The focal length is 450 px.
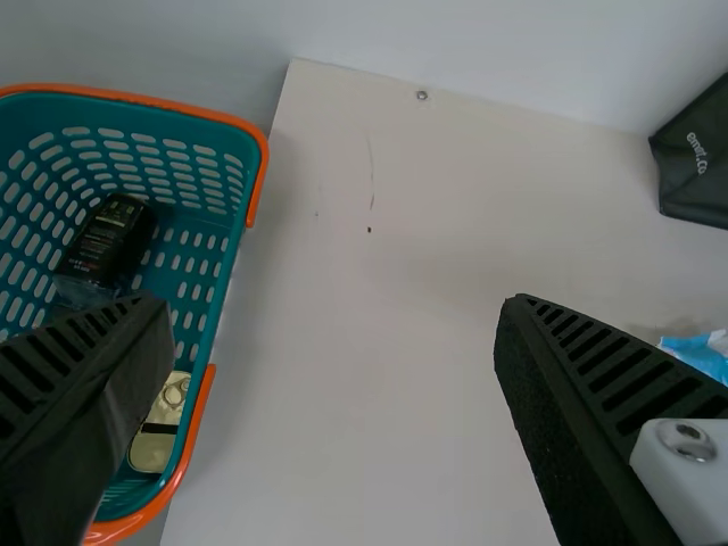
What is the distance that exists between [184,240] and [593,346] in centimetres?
57.7

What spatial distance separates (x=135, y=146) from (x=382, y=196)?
28.5 cm

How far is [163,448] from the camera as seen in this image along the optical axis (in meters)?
0.441

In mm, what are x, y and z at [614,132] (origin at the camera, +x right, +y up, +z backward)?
(337, 179, -591)

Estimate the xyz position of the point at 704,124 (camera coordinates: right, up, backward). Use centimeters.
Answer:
(39.4, 16.4, -50.8)

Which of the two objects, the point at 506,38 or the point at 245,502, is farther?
the point at 506,38

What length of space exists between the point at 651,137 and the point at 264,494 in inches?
25.19

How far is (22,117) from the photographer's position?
0.429m

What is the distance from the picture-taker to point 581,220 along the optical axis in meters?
0.524

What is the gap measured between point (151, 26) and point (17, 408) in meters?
0.602

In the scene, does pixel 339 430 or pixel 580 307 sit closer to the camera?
pixel 339 430

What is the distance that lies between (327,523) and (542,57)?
1.766ft

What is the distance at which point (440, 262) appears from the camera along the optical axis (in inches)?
18.62

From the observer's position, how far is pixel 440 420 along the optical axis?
40.8cm

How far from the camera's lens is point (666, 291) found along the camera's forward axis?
503 mm

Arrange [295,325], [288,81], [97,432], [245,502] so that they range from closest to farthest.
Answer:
1. [97,432]
2. [245,502]
3. [295,325]
4. [288,81]

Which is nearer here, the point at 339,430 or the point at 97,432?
the point at 97,432

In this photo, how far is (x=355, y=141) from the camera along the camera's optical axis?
51.9 centimetres

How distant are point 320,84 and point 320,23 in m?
0.068

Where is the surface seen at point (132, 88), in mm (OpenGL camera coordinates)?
(-333, 256, -632)

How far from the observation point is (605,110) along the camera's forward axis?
1.879 ft

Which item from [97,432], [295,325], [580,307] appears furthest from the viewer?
[580,307]

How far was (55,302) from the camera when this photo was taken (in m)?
0.504
